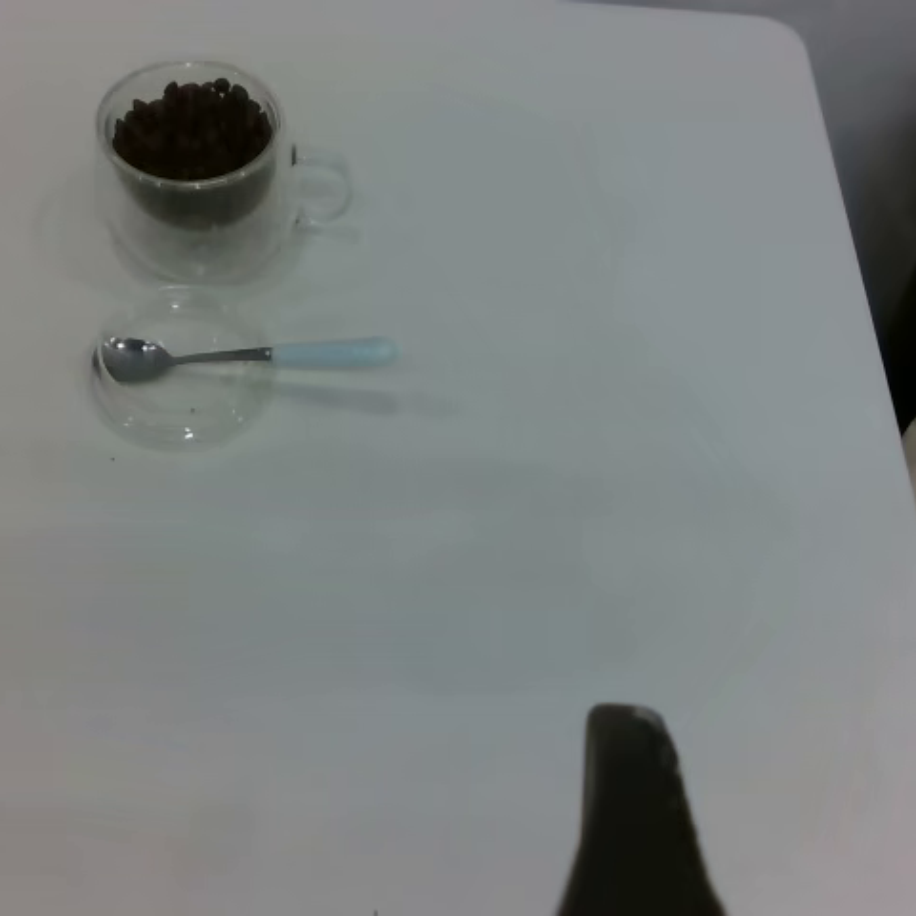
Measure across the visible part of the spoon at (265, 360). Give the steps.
Real size ~ 13.7 cm
Edge pixels: (101, 359), (392, 361)
Size in pixels = sqrt((392 - 101)**2 + (361 - 359)**2) = 291 px
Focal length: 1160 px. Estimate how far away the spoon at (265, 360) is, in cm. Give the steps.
Distance = focal length * real size / size in pixels = 1160 * 13.7 / 291 = 54.6 cm
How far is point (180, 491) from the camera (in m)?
0.518
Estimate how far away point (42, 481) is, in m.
0.514
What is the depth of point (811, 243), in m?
0.629
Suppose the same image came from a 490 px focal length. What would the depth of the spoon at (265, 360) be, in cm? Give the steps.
Distance = focal length * real size / size in pixels = 490 * 13.7 / 291 = 23.1 cm
